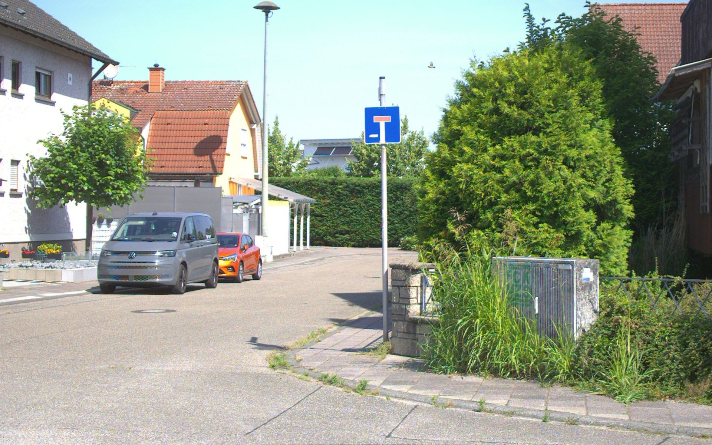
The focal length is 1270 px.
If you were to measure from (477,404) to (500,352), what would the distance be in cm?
168

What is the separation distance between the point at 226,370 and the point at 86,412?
125 inches

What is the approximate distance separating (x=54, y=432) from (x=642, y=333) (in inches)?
201

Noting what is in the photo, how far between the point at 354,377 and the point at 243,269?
908 inches

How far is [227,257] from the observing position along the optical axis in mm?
32656

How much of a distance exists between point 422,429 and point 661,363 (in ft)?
8.58

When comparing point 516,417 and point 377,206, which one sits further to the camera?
point 377,206

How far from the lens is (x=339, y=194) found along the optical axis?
76.5 meters

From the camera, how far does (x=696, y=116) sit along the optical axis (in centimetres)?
2097

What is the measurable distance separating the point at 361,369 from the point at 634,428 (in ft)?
14.3

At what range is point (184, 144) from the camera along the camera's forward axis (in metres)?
59.4

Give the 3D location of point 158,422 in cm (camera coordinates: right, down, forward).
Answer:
(-147, 153, 959)

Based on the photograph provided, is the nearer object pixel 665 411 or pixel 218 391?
pixel 665 411

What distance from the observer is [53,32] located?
118 feet

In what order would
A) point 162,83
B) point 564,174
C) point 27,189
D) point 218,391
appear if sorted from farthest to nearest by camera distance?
point 162,83 > point 27,189 > point 564,174 > point 218,391

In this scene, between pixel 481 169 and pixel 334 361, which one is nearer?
pixel 334 361

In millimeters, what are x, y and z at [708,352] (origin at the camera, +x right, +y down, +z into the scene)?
(2941, 1104, 10526)

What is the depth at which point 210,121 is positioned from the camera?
196ft

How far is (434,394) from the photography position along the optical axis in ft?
36.4

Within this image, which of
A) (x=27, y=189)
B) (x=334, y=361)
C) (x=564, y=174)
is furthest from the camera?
(x=27, y=189)

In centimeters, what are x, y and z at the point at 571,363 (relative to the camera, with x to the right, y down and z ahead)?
(195, 129, 1137)

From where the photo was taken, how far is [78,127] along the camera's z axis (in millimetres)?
36692

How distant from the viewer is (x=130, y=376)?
12550mm
